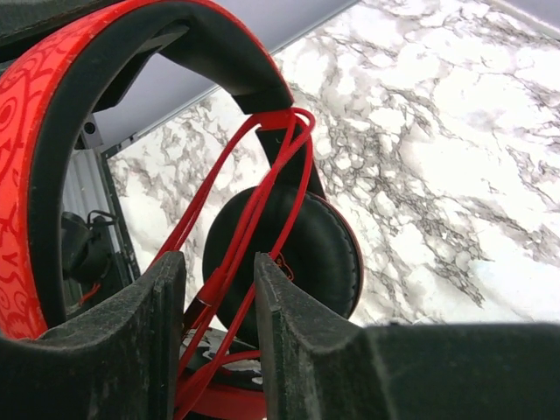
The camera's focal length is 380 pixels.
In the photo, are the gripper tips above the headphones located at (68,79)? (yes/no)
No.

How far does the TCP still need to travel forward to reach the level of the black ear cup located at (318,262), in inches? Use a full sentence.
Along the tool axis, the black ear cup located at (318,262) sits beyond the tool tip by 0.8 inches.

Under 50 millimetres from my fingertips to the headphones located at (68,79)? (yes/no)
no

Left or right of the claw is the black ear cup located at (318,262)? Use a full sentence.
To line up with the black ear cup located at (318,262), the gripper must shift right.

